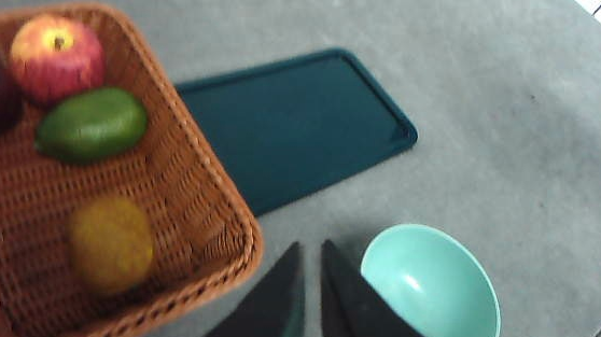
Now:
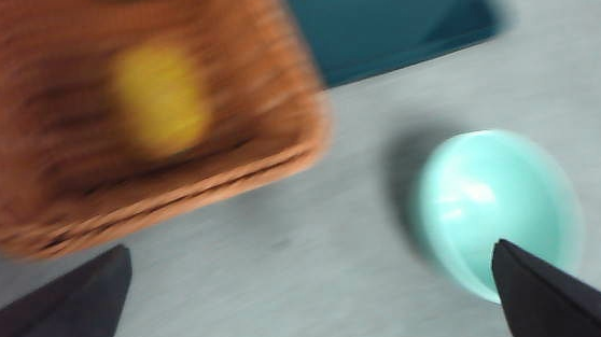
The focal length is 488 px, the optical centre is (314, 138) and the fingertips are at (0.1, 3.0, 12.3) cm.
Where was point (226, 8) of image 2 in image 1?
[169, 160]
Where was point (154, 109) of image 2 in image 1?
[106, 253]
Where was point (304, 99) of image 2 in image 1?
[238, 222]
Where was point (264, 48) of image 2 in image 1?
[202, 187]
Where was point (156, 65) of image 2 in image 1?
[108, 215]
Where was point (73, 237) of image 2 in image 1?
out of view
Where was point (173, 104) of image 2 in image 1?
[122, 247]
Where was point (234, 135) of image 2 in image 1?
[177, 270]
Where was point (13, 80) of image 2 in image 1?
out of view
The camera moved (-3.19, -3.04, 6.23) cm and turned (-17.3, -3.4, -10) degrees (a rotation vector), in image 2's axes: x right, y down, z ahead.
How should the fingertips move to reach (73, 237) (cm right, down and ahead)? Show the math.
In image 1: out of view, so can't triangulate
Estimated depth: about 23.7 cm
Right of the camera = (x - centre x) * depth / focal length = (73 - 314) * 23.7 / 488 = -11.7 cm
Down from the camera = (y - centre y) * depth / focal length = (237 - 138) * 23.7 / 488 = 4.8 cm
From the fingertips = (right, down, depth) - fingertips = (-11.7, 4.8, 23.7) - (0.1, 3.0, 12.3) = (-11.8, 1.8, 11.4) cm
Is that point where the fingertips would close? no
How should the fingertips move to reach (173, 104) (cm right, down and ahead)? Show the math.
In image 1: (122, 247)
Lens distortion: small
Corrected for the turn = (122, 247) rotated by (17.3, 3.4, 10) degrees = (154, 66)
Shift in y = 66 - 104 = -38 px
Pixels from centre = 66 - 138 = -72 px
Depth = (focal length * move down - pixels from centre * move ahead) / shift = (488 * (-3.04) - (-72) * 6.23) / (-38) = (-1483.52 - (-448.56)) / (-38) = -1034.96 / (-38) = 27.2 cm
Right of the camera = (x - centre x) * depth / focal length = (173 - 314) * 27.2 / 488 = -7.9 cm
Down from the camera = (y - centre y) * depth / focal length = (104 - 138) * 27.2 / 488 = -1.9 cm
From the fingertips = (right, down, depth) - fingertips = (-7.9, -1.9, 27.2) - (0.1, 3.0, 12.3) = (-8.0, -4.9, 14.9) cm
Is that point where the fingertips would close? no
